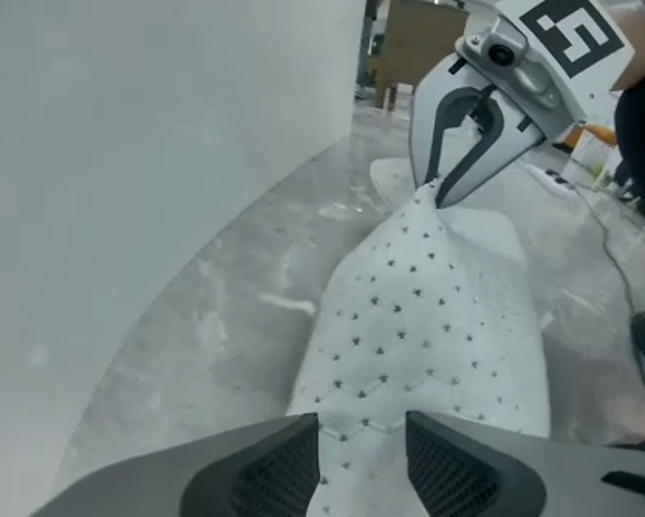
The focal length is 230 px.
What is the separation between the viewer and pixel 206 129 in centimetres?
28.7

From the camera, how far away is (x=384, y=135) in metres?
0.840

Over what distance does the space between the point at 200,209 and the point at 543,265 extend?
0.563 m

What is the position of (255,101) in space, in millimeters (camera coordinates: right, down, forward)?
(-111, -253, 355)

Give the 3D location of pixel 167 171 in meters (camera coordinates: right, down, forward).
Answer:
(-0.178, -0.105, 0.252)

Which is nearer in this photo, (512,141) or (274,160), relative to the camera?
(512,141)

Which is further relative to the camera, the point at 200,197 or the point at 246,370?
the point at 200,197

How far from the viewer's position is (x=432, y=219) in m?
0.150

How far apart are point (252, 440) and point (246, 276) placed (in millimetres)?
242

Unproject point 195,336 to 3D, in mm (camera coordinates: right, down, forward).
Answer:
(-135, 77, 227)

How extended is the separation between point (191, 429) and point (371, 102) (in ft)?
6.505

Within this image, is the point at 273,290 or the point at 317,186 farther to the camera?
the point at 317,186

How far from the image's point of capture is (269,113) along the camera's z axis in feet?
1.310

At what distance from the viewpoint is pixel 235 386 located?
0.615 ft

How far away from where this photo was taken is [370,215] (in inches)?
15.48

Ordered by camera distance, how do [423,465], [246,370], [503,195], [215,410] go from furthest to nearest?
[503,195]
[246,370]
[215,410]
[423,465]

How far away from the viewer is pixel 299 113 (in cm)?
48.7

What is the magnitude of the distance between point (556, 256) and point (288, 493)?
22.02 inches

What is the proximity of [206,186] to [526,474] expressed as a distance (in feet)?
1.267

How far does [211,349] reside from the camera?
0.709ft

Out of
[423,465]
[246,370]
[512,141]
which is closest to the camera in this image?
[423,465]

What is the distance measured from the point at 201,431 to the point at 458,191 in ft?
0.936

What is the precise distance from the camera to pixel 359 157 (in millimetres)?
623
